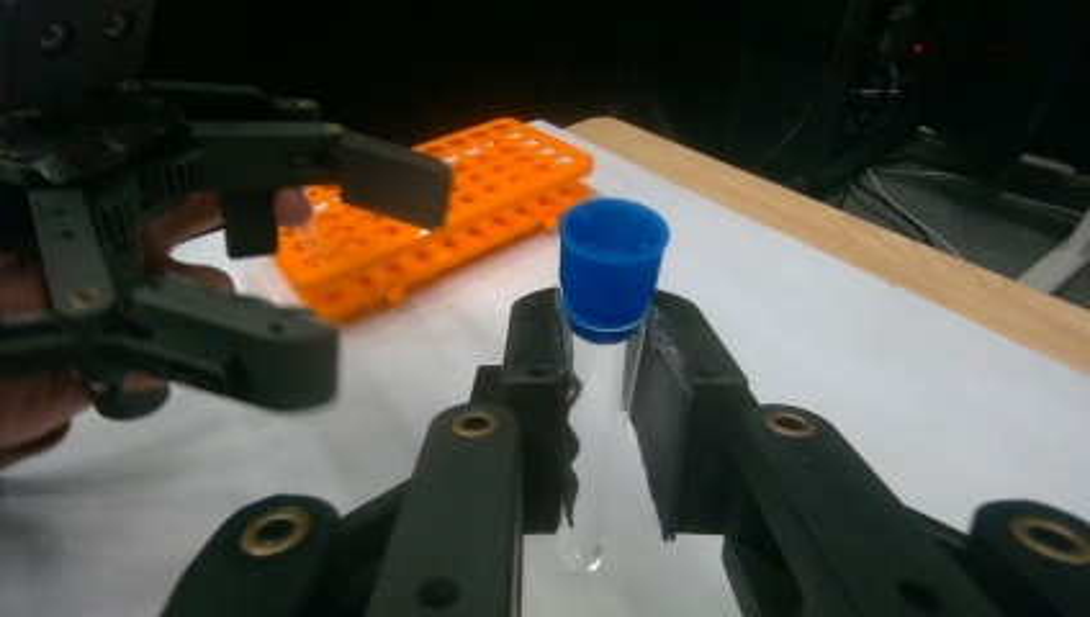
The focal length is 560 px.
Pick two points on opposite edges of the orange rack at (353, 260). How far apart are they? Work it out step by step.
Physical size ≈ 23.6 cm
Opposite edges: (284, 272), (587, 157)
Size in the image = √((587 − 284)² + (272 − 157)²) = 324 px
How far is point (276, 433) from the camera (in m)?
0.307
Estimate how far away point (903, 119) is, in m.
1.737
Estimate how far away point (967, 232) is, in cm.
147.5
